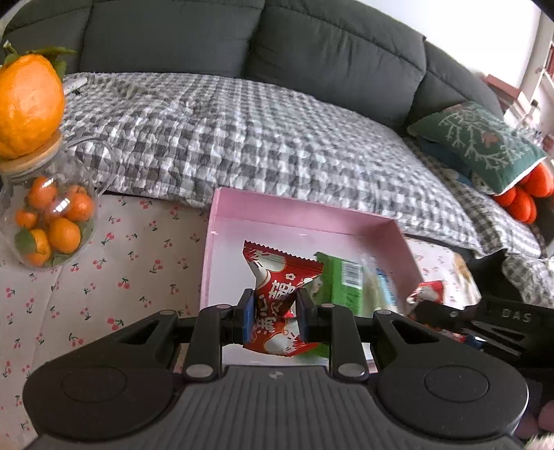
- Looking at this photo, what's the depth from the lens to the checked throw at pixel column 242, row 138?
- approximately 341 millimetres
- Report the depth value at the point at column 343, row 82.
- approximately 649 millimetres
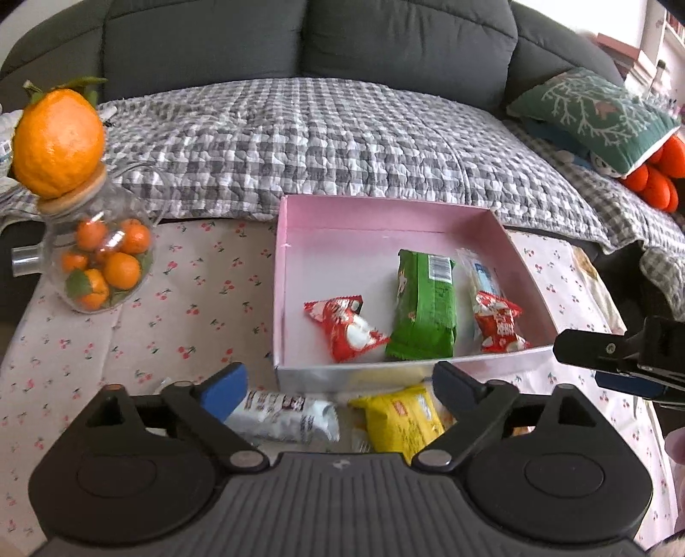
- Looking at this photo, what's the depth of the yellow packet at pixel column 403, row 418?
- approximately 204 millimetres
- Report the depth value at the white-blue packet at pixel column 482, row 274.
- approximately 309 millimetres
